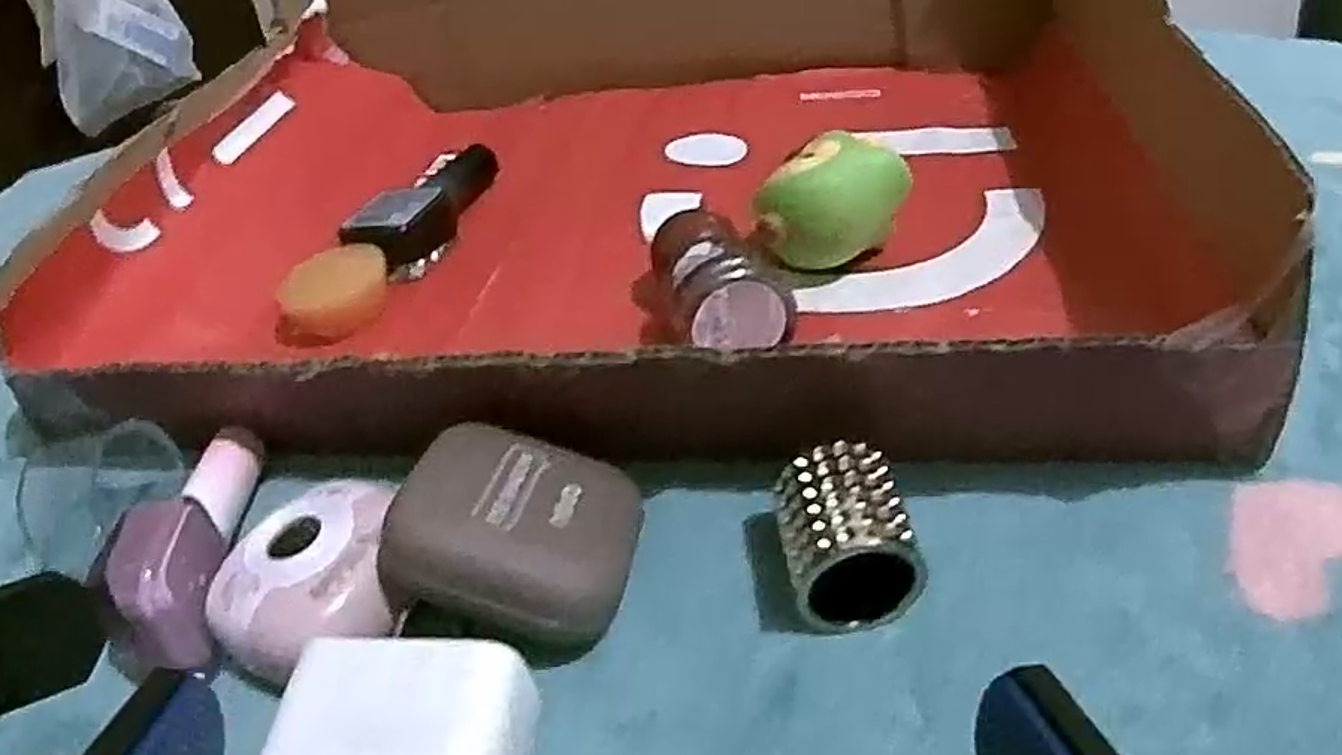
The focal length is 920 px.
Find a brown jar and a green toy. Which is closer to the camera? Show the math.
Brown jar: at (722, 296), depth ≈ 21.8 cm
Green toy: at (830, 201), depth ≈ 24.1 cm
Depths: 21.8 < 24.1
Closer to the camera: brown jar
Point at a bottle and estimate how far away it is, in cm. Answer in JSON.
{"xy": [165, 552], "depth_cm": 18.3}
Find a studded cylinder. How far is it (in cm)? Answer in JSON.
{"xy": [846, 532], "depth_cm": 15.9}
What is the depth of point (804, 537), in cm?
16.6
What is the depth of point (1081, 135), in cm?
27.9
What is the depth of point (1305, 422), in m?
0.178
